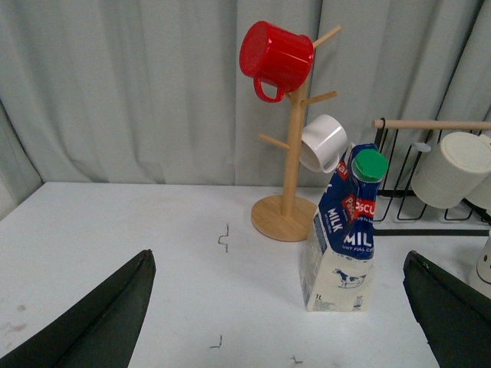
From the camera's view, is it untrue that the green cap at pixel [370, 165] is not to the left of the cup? No
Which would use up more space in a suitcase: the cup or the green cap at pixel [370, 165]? The cup
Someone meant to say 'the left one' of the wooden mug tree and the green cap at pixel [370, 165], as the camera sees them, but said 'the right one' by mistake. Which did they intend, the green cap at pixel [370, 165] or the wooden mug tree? The wooden mug tree
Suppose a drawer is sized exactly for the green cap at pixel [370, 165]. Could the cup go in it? No
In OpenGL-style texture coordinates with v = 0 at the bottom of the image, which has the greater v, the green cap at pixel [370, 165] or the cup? The cup
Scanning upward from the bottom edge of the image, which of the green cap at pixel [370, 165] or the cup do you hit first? The green cap
